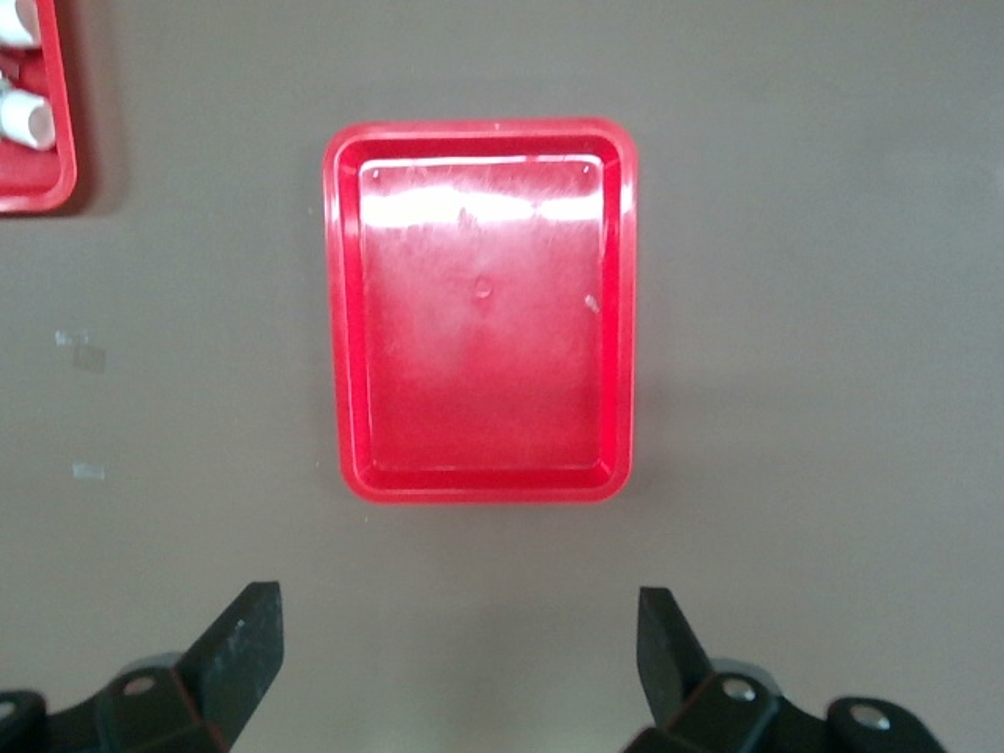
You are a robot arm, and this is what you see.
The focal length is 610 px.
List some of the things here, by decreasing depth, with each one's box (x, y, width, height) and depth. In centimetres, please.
red plastic tray: [323, 119, 314, 383]; 55.0 cm
red plastic tray: [0, 0, 77, 213]; 54.2 cm

